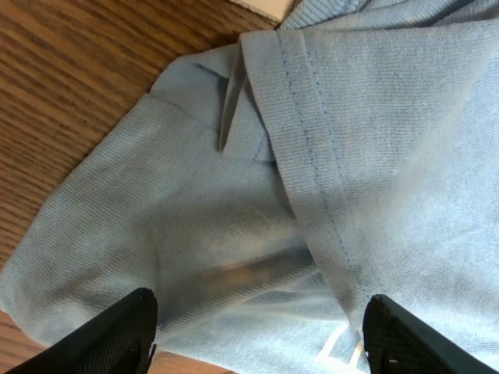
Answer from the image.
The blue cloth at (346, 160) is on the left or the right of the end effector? Hmm, right.
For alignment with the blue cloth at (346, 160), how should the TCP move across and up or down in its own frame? It's 2.3 cm right and 4.0 cm up.
